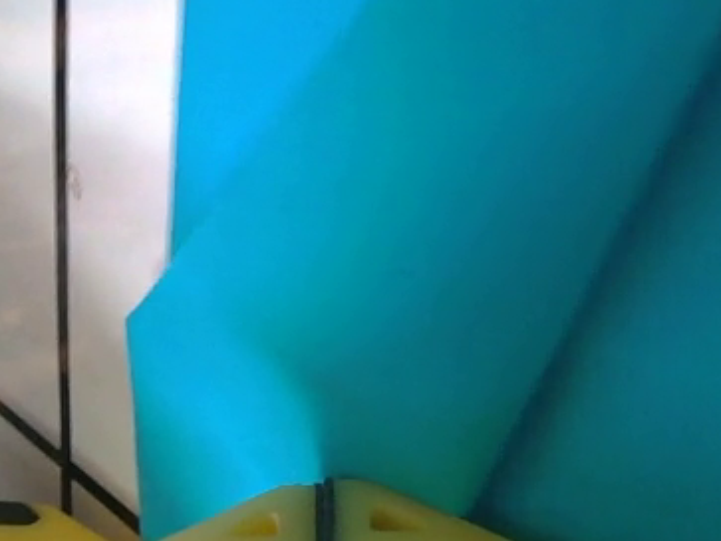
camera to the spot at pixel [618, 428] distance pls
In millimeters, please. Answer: About 73 mm
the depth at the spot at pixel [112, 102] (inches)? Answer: About 4.4 in
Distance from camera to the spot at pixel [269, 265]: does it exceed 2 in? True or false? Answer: True
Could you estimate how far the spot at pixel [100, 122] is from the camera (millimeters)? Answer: About 115 mm
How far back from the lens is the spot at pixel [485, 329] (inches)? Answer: About 3.0 in
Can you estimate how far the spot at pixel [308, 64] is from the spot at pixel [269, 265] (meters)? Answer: About 0.024 m
